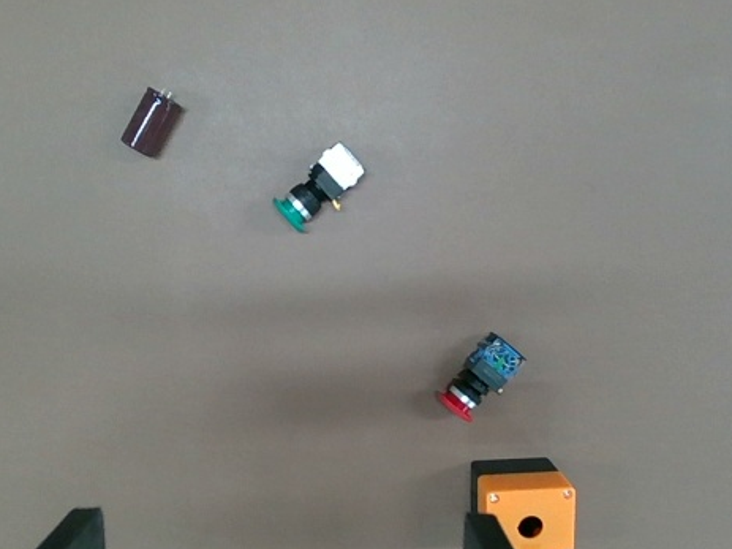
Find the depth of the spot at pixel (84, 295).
Roughly 21 inches
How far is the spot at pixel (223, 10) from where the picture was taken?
Roughly 20 inches
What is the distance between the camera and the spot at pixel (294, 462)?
Roughly 23 inches
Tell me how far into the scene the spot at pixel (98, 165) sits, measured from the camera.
Roughly 21 inches
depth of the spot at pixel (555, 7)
Roughly 21 inches
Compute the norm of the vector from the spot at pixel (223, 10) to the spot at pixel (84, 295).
Roughly 11 inches
